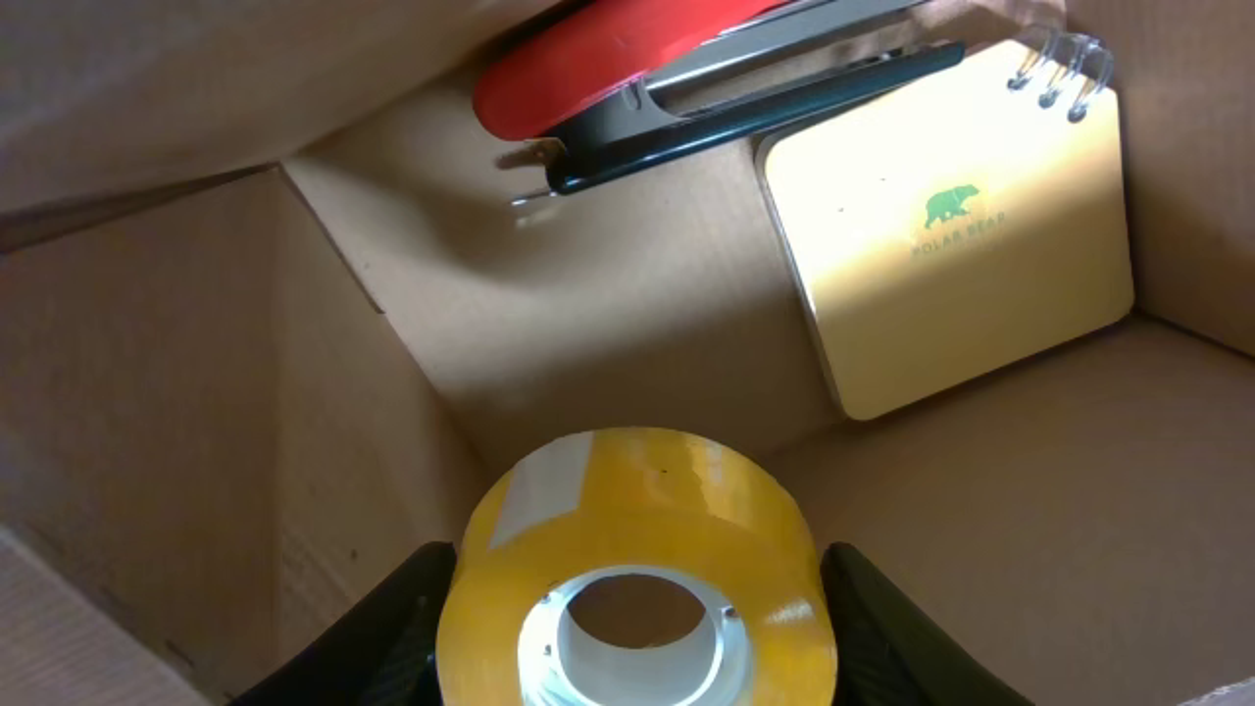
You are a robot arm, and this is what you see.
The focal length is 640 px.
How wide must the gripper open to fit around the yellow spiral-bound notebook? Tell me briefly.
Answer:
Somewhere near 8.0 cm.
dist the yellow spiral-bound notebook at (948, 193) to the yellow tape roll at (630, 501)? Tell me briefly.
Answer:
I'd say 12.0 cm.
